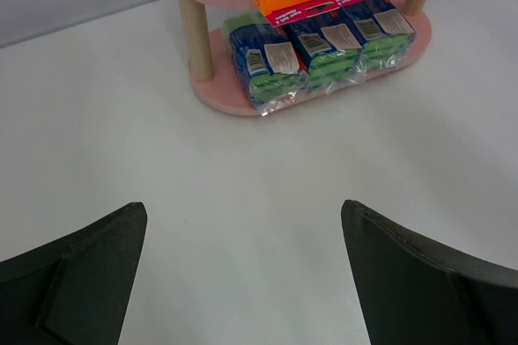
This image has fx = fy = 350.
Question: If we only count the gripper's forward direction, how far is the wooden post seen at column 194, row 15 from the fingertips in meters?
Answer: 0.294

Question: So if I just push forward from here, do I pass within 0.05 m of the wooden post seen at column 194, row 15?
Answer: Nope.

